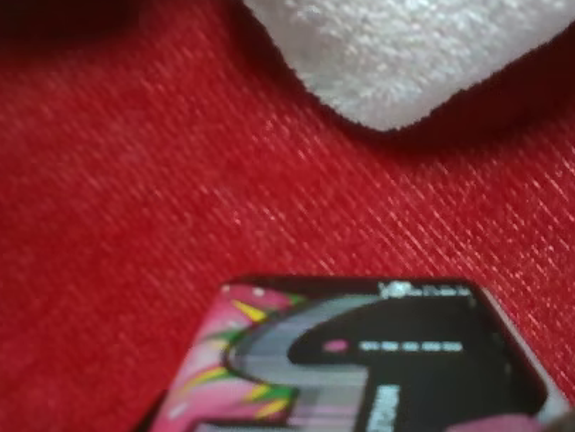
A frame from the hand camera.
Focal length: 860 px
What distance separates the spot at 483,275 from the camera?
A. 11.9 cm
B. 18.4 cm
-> B
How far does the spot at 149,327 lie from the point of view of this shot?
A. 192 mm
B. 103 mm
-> A
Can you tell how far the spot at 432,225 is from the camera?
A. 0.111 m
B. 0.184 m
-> B
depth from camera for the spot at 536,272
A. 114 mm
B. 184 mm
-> B
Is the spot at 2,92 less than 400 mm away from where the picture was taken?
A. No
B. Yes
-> B
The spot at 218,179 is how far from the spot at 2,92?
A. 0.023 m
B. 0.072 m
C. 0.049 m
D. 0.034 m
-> C
